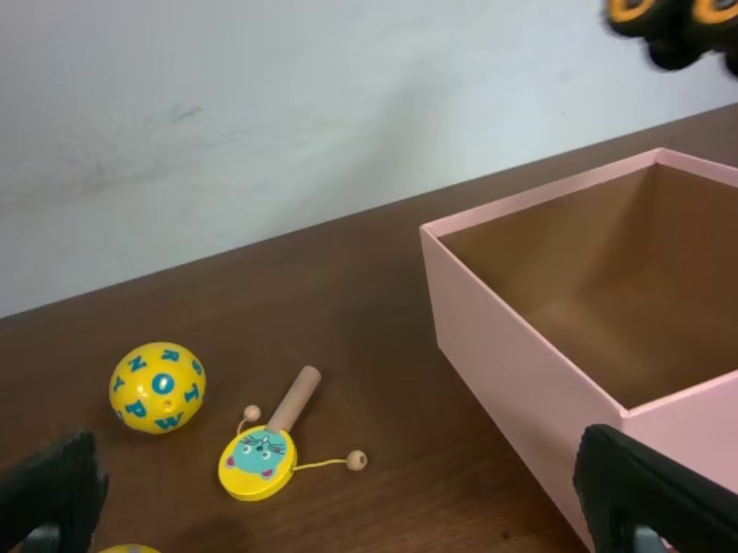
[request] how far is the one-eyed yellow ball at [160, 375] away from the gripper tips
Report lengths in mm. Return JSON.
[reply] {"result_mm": 267}
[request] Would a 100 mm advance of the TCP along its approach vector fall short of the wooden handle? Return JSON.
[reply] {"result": true}
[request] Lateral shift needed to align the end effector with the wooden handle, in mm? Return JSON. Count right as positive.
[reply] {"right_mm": -32}
